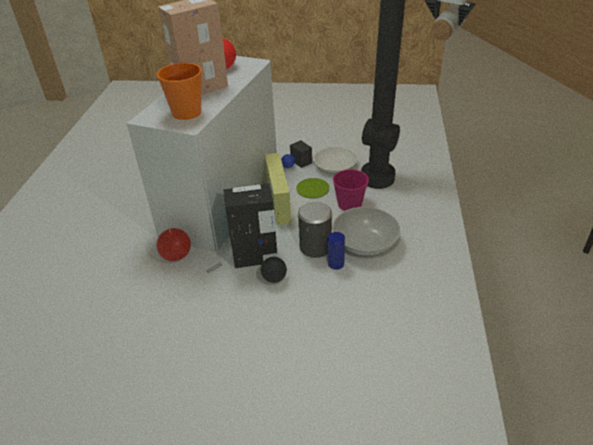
depth of the cup at pixel (349, 182)	1.34m.
the bowl at pixel (334, 158) observed depth	1.49m.
the coaster at pixel (312, 188) z distance from camera	1.39m.
the box at pixel (251, 224) depth from viewpoint	1.10m.
depth excess of the spot at (381, 203) over the spot at (163, 113)	0.24m.
measured depth of the spot at (140, 209)	1.35m.
the spot at (98, 123) vs the spot at (78, 324) nearer	The spot at (78, 324).
